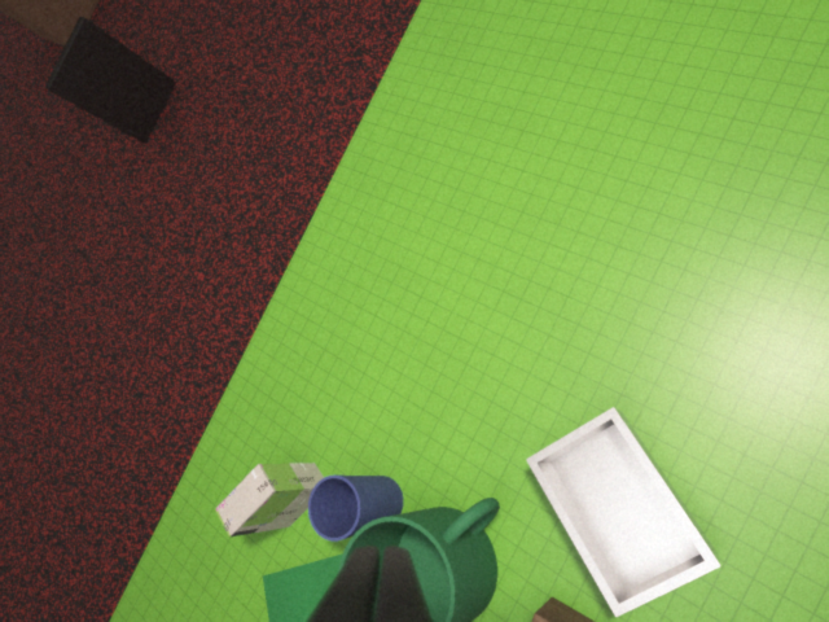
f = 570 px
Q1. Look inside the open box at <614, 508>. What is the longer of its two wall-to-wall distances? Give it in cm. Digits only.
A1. 10

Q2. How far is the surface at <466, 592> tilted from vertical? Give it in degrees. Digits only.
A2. 0

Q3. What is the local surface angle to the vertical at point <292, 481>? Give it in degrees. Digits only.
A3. 0

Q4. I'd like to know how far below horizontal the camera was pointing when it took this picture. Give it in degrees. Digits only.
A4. 61

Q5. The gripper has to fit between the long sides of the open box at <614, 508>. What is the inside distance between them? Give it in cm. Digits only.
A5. 6

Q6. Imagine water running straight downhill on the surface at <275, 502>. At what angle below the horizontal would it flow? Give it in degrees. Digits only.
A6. 90

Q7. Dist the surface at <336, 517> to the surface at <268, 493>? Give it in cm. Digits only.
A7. 6

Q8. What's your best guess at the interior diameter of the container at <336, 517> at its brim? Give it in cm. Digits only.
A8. 4

